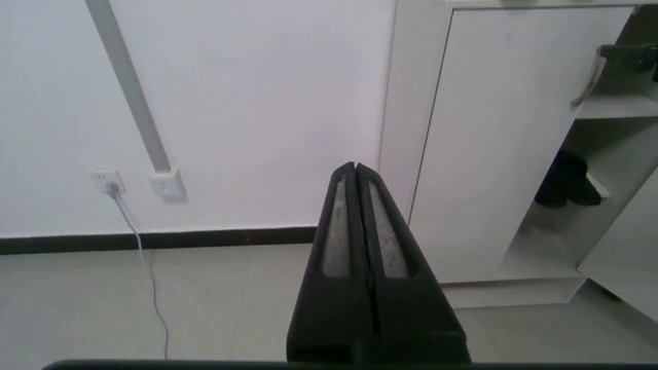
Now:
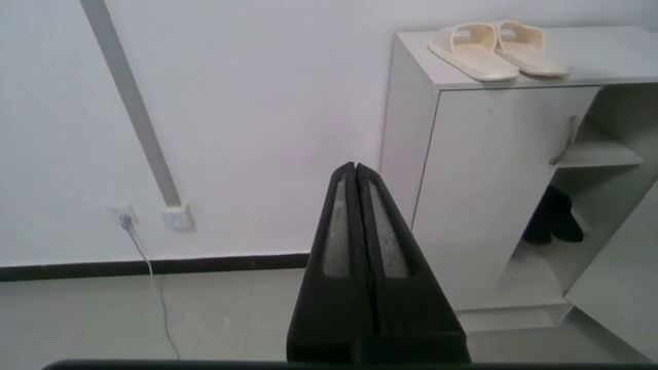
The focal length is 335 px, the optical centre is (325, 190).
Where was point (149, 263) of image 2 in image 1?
[138, 236]
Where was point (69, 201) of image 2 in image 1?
[51, 166]
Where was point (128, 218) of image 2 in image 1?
[114, 185]
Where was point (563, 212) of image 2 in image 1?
[579, 174]
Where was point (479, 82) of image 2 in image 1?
[498, 1]
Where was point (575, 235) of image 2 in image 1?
[591, 199]
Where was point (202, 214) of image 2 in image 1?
[193, 181]
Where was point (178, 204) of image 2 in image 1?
[167, 169]
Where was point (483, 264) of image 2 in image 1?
[494, 228]
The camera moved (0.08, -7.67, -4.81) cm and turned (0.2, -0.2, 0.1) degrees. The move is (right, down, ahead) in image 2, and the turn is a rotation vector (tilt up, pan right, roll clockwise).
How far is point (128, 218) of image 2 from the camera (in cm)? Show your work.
Same point in image 1: (114, 185)
Lens distortion: small
Without the rotation = (114, 185) rotated by (-0.2, 0.2, -0.1) degrees = (116, 187)
Shift in y = 187 - 218 = -31 px
Pixels from centre = 187 - 190 = -3 px
Depth = (focal length * move down - pixels from centre * move ahead) / shift = (335 * (-7.67) - (-3) * (-4.81)) / (-31) = (-2569.45 - 14.43) / (-31) = -2583.88 / (-31) = 83.4 cm
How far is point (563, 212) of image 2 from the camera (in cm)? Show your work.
Same point in image 1: (579, 174)
Lens distortion: small
Without the rotation = (579, 174) rotated by (-0.2, 0.2, -0.1) degrees = (581, 175)
Shift in y = 175 - 212 = -37 px
Pixels from centre = 175 - 190 = -15 px
Depth = (focal length * move down - pixels from centre * move ahead) / shift = (335 * (-7.67) - (-15) * (-4.81)) / (-37) = (-2569.45 - 72.15) / (-37) = -2641.6 / (-37) = 71.4 cm
